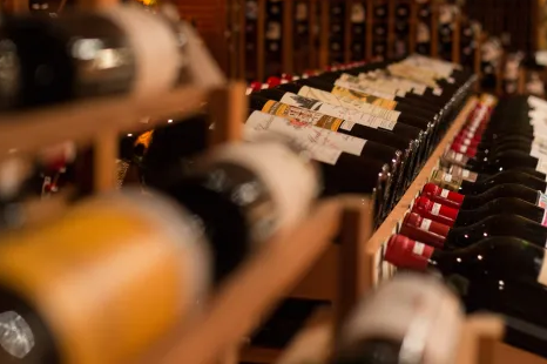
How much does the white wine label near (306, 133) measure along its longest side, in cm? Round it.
Approx. 11 cm
